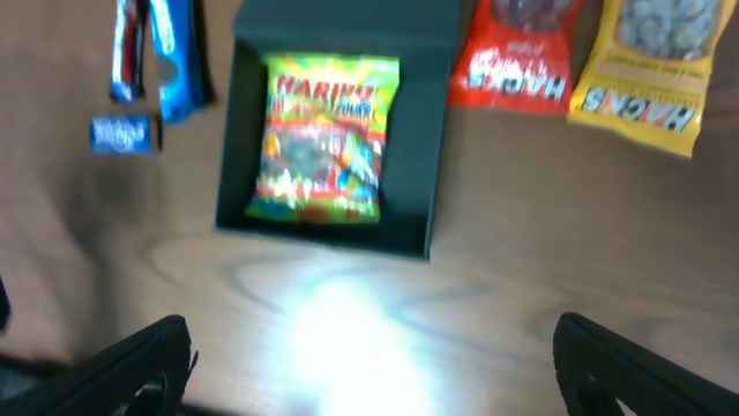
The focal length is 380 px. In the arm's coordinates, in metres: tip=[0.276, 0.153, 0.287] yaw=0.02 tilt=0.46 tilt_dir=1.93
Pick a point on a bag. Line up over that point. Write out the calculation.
Bag: pixel (325, 139)
Going straight down, the gripper lands at: (414, 242)
Gap right in the image ~ -0.090 m
Gap up in the image ~ 0.104 m
Image right, in the arm's axes = (cos(yaw), sin(yaw)) = (cos(0.02), sin(0.02)) = (1.000, 0.020)
Image up, in the arm's axes = (-sin(yaw), cos(yaw)) = (-0.020, 1.000)
Move = gap right * image right + gap up * image up = -0.090 * (1.000, 0.020) + 0.104 * (-0.020, 1.000) = (-0.092, 0.102) m
New position = tip + move = (0.276, 0.153) + (-0.092, 0.102) = (0.184, 0.255) m
Distance to move = sqrt((-0.092)**2 + 0.102**2) = 0.137 m
Lined up before the move (within 0.02 m)? 0.137 >= 0.02, so no
